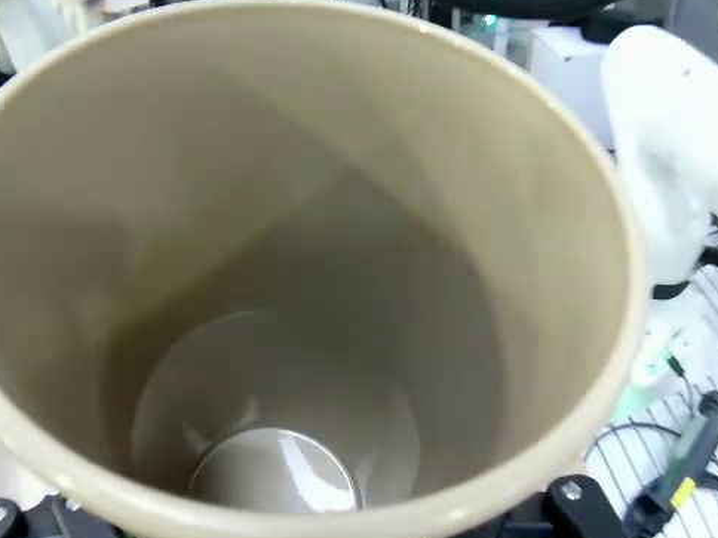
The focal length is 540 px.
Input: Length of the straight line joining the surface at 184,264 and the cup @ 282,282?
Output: approximately 1 in
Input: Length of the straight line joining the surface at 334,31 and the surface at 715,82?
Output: approximately 17 in
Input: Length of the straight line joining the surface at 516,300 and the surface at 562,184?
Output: approximately 1 in
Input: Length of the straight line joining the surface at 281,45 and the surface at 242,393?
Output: approximately 4 in
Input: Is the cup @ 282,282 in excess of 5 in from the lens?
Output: yes
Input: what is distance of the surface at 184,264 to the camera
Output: approximately 5 in
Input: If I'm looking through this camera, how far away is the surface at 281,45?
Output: approximately 4 in
